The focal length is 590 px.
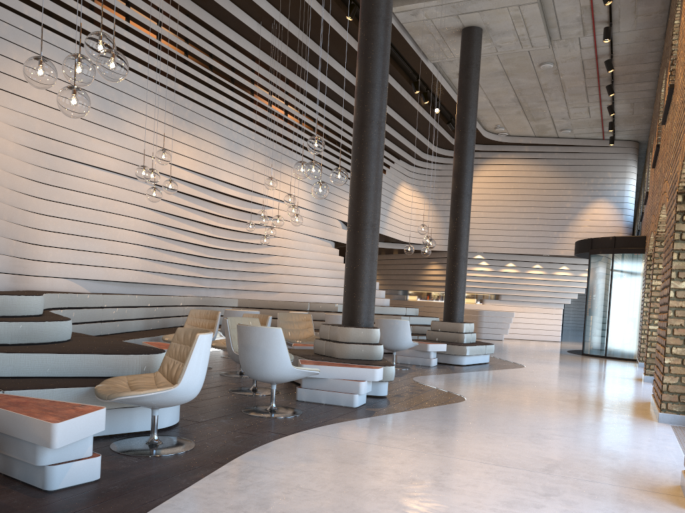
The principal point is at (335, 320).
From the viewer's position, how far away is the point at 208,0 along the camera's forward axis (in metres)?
8.91

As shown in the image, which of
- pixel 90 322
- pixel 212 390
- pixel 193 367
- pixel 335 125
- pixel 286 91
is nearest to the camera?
pixel 193 367

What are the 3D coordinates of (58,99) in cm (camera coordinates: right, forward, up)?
(-146, 311, 117)

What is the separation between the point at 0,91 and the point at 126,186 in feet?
6.40

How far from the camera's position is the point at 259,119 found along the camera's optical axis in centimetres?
1071

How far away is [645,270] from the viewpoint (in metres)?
11.9

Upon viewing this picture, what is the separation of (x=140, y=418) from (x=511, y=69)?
38.3 ft

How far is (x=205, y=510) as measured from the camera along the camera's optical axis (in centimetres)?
274

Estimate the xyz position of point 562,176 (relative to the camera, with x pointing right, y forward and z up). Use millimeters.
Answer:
(6801, 17702, 4335)

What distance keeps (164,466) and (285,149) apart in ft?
30.3

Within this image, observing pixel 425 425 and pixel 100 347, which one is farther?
pixel 425 425

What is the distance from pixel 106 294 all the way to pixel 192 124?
3181 millimetres

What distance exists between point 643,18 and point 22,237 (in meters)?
10.4

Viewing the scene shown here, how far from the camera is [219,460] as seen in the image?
359 cm

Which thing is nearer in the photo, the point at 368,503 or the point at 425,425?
the point at 368,503

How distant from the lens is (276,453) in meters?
3.79

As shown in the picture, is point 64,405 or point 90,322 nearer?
point 64,405

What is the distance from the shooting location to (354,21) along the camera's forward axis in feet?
34.6

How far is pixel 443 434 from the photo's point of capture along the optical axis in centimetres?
463

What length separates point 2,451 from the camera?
119 inches

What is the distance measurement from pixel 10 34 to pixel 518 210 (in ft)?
48.5

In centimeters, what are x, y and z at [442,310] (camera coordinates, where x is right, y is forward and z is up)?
(356, 1963, 33)

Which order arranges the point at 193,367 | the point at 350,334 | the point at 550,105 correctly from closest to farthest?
1. the point at 193,367
2. the point at 350,334
3. the point at 550,105
